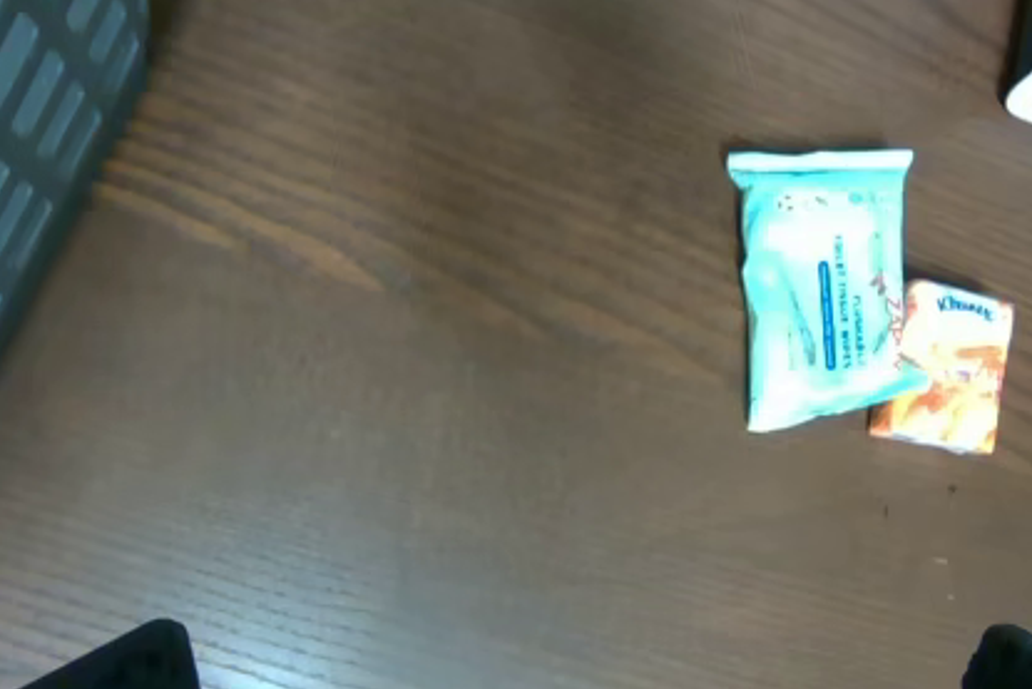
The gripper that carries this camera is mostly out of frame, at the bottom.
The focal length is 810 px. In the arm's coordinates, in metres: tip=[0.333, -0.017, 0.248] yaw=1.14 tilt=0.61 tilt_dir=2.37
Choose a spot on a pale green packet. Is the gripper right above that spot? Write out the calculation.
Pale green packet: at (821, 197)
Where the gripper would land: (434, 528)
Error right in the picture ≈ 0.168 m
Error up in the picture ≈ 0.150 m
Picture right, in the arm's axes = (cos(yaw), sin(yaw)) = (cos(1.14), sin(1.14)) = (0.418, 0.909)
Picture up, in the arm's axes = (-sin(yaw), cos(yaw)) = (-0.909, 0.418)
Move = error right · picture right + error up · picture up = 0.168 · (0.418, 0.909) + 0.150 · (-0.909, 0.418) = (-0.066, 0.215) m
Goal = tip + move = (0.333, -0.017) + (-0.066, 0.215) = (0.267, 0.198) m
Distance to move = √((-0.066)² + 0.215²) = 0.225 m
Lined up (within 0.02 m)? 0.225 ≥ 0.02, so no
